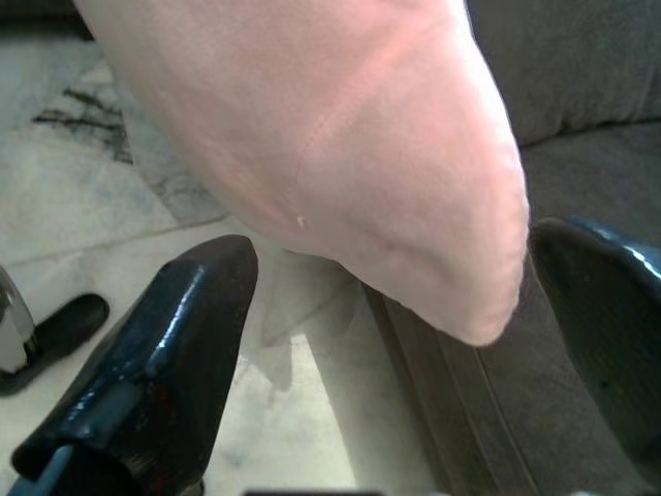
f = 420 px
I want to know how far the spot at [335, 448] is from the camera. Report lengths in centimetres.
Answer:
about 68 cm
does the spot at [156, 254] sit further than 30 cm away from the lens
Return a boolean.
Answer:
true
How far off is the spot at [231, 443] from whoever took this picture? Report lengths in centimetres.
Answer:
about 65 cm
